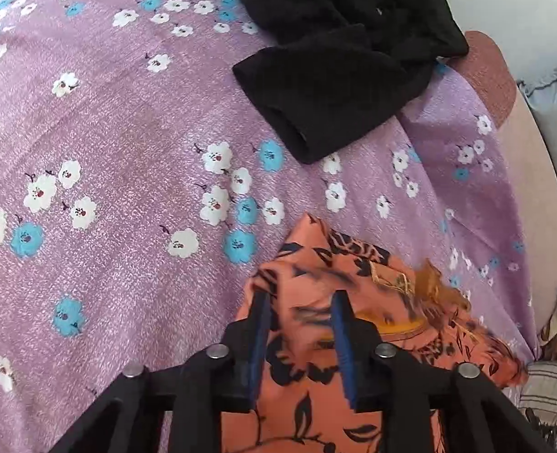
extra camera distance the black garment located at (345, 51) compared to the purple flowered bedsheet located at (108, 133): 0.061 metres
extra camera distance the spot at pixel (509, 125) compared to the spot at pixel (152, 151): 0.116 metres
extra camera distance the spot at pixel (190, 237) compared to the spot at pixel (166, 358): 0.030 metres
